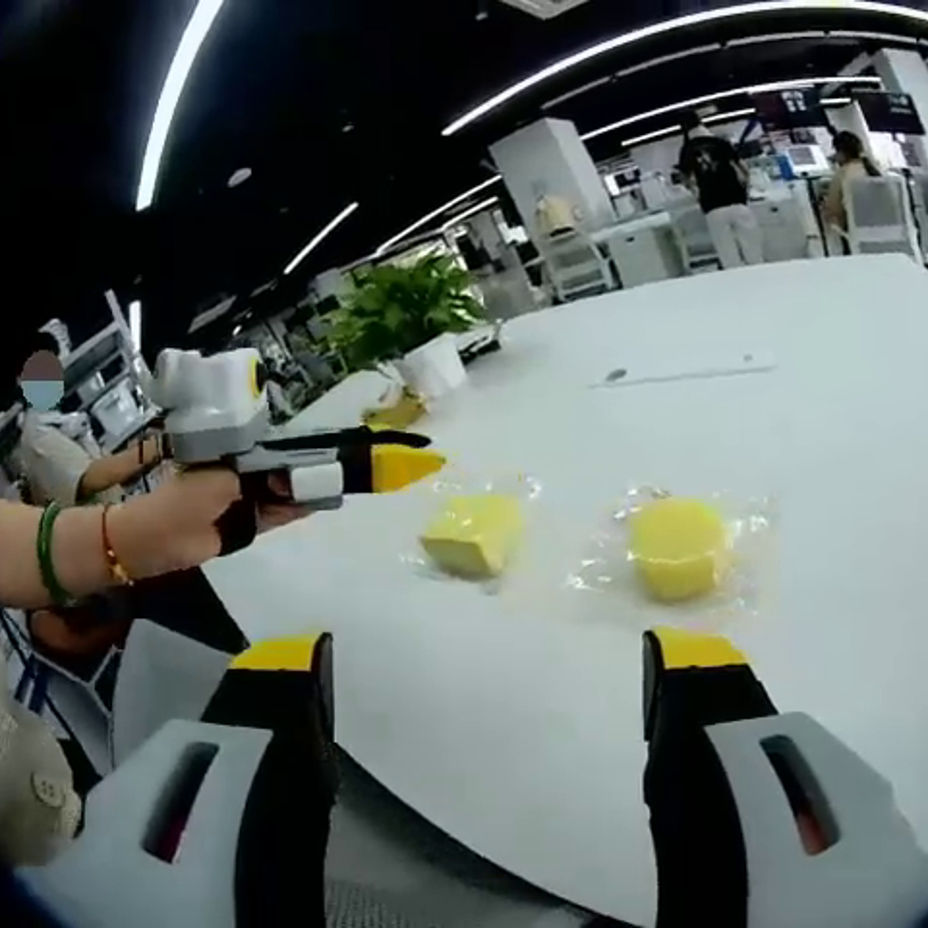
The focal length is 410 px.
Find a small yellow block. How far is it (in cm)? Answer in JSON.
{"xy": [472, 536], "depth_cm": 37.0}
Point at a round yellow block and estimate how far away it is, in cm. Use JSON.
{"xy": [679, 536], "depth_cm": 26.0}
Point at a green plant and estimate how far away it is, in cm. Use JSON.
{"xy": [399, 308], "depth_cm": 75.7}
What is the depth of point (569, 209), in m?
4.477
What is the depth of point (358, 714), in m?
0.289
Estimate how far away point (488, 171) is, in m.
4.880
